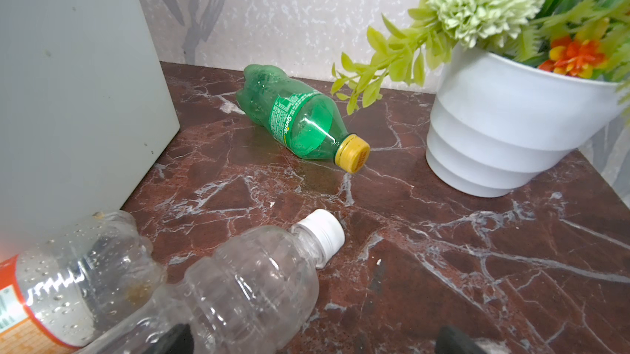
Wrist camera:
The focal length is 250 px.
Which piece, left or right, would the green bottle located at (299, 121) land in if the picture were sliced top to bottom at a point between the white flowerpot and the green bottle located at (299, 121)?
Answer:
Left
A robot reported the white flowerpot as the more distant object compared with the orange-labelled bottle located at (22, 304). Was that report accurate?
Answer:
Yes
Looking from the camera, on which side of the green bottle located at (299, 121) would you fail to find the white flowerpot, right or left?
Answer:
Left
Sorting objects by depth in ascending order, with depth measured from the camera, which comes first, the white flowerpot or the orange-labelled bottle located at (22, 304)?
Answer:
The orange-labelled bottle
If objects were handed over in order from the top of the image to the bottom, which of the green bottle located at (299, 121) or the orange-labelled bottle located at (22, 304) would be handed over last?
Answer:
The orange-labelled bottle
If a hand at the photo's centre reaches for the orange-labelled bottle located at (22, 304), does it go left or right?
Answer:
Left
